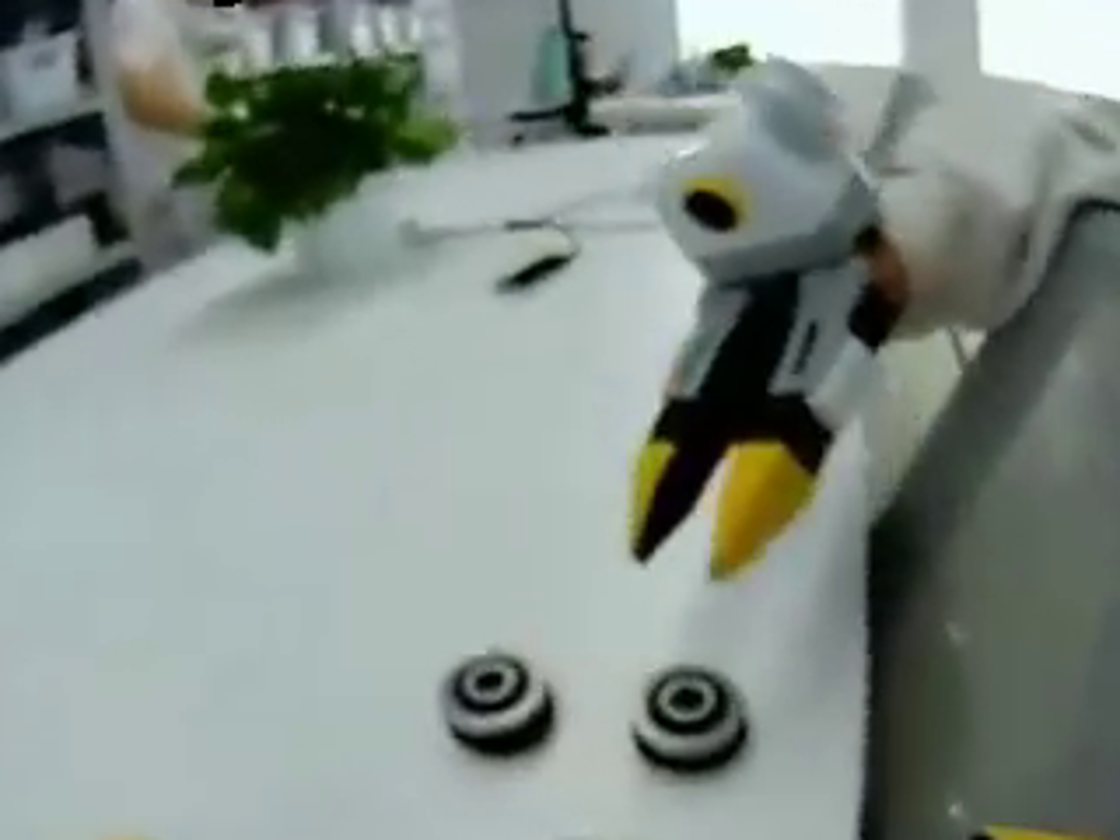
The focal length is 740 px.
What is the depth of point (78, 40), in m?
1.78
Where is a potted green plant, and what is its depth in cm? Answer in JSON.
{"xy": [299, 138], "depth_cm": 73.9}
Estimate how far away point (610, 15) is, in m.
4.42
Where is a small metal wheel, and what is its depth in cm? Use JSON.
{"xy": [694, 712], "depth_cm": 25.9}
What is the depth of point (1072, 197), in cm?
24.7
